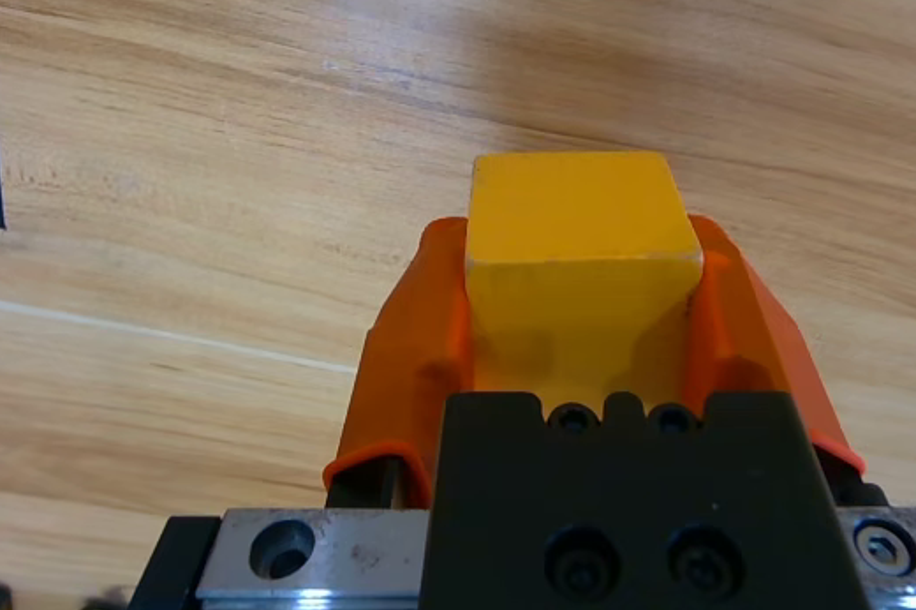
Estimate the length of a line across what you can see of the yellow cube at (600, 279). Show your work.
Physical size ≈ 4.0 cm
Edge pixels: (465, 287), (701, 274)
Size in the image = √((701 − 465)² + (287 − 274)²) = 236 px
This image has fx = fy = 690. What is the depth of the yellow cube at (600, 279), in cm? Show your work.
Depth = focal length × physical size ÷ size in the image = 690 × 4.0 ÷ 236 = 11.7 cm
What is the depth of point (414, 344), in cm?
10.5
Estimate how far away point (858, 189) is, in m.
0.20
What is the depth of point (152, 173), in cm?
19.1
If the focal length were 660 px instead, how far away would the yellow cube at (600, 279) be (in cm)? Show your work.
Depth = focal length × physical size ÷ size in the image = 660 × 4.0 ÷ 236 = 11.2 cm
